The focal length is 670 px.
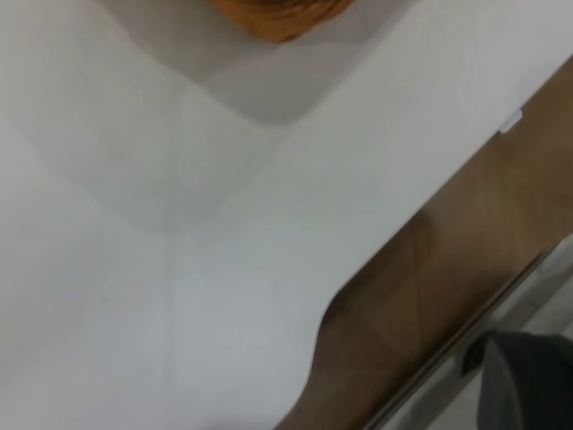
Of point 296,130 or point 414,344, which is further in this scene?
point 414,344

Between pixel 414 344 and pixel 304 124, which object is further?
pixel 414 344

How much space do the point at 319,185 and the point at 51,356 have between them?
0.588ft

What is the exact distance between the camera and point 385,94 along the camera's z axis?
40.6 centimetres

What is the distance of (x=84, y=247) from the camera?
1.274 feet

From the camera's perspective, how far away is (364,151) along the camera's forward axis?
1.309ft

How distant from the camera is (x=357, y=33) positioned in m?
0.41

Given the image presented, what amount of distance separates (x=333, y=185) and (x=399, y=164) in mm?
42

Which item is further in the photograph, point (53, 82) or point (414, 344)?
point (414, 344)

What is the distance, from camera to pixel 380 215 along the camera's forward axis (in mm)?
394

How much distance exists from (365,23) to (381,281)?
70.8 centimetres

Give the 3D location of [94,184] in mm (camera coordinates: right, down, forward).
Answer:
(-113, -18, 395)

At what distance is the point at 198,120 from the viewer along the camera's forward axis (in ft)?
1.32

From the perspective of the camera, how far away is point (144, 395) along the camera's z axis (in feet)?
1.21

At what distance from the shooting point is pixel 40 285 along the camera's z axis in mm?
384

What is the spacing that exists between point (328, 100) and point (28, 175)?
0.18 meters

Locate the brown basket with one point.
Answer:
(280, 12)

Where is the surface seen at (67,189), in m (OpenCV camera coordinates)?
(-0.128, -0.015, 0.394)
